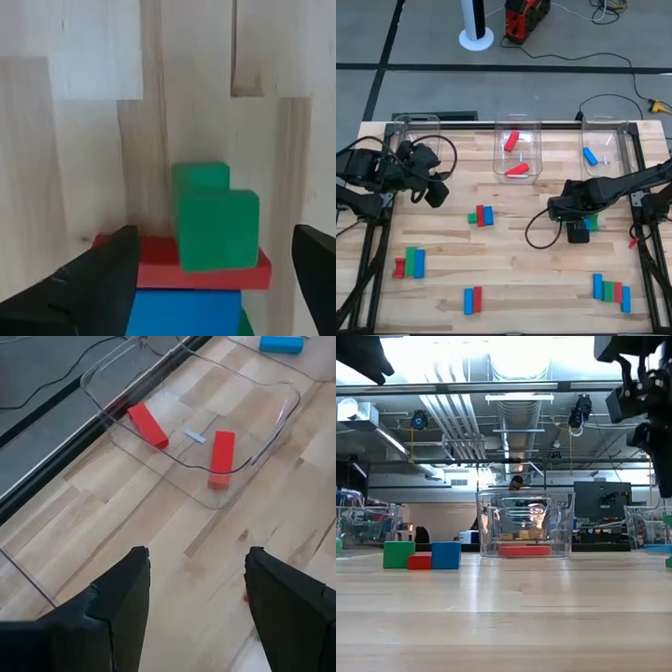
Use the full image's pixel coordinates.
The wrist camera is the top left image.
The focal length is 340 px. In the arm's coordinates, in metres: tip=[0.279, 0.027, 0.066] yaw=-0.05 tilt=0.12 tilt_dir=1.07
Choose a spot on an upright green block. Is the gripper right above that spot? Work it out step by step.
Upright green block: pixel (217, 222)
Where the gripper would land: (217, 223)
Error right in the picture: about 0.000 m
Error up in the picture: about 0.000 m
Picture right, in the arm's axes = (cos(yaw), sin(yaw)) = (cos(-0.05), sin(-0.05)) = (0.999, -0.050)
Picture up, in the arm's axes = (-sin(yaw), cos(yaw)) = (0.050, 0.999)
Move = error right * picture right + error up * picture up = 0.000 * (0.999, -0.050) + 0.000 * (0.050, 0.999) = (0.000, 0.000) m
Target = tip + move = (0.279, 0.027) + (0.000, 0.000) = (0.279, 0.027) m
Length of the move = sqrt(0.000^2 + 0.000^2) = 0.000 m
Lined up (within 0.02 m)? 0.000 < 0.02, so yes
